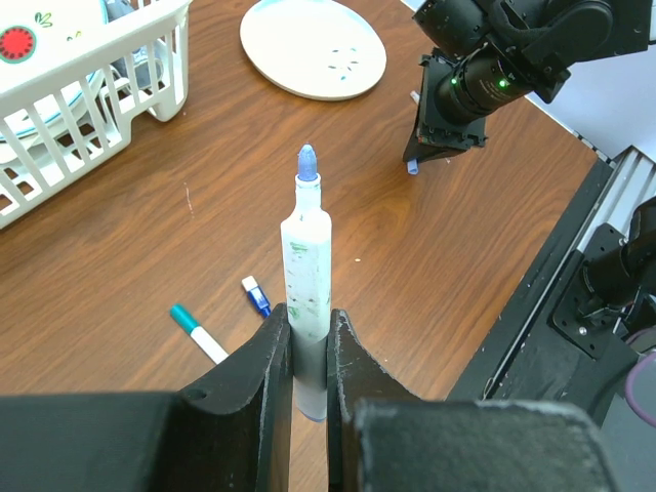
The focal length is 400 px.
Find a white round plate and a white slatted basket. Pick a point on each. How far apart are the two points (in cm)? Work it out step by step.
White round plate: at (315, 48), depth ≈ 56.5 cm
White slatted basket: at (162, 35), depth ≈ 34.2 cm
Gap in the image plane ≈ 15.7 cm
Depth gap = 56.5 - 34.2 = 22.3 cm
Distance = √(gap in the image plane² + depth gap²) = √(15.7² + 22.3²) = 27.3 cm
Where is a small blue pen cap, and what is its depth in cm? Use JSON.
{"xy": [305, 156], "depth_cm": 8.5}
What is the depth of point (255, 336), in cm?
10.9
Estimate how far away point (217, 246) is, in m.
0.412
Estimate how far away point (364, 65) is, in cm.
57.2
